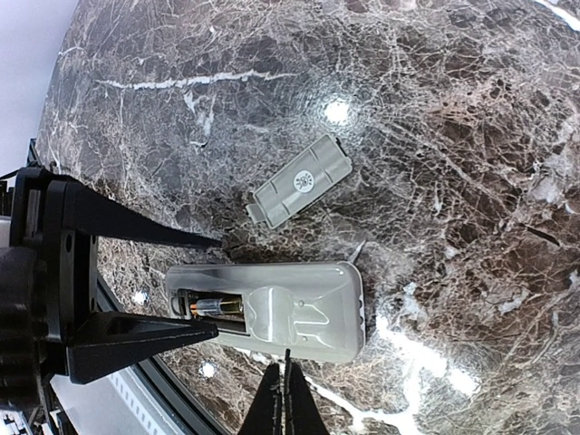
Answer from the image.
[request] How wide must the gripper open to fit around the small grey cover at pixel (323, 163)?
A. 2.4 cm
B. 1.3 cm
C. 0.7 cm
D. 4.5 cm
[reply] A
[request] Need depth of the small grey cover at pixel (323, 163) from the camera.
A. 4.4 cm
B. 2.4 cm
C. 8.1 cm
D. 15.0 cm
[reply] D
